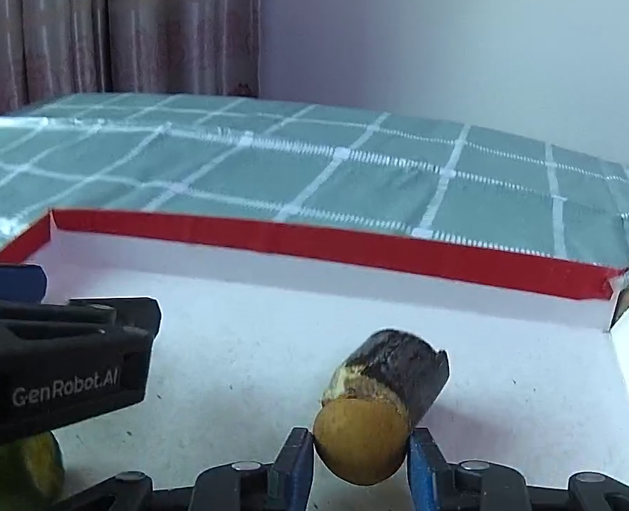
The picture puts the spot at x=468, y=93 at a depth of 104.6 cm.
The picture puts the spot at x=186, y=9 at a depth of 113.7 cm.
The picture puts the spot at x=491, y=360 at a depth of 22.2 cm.
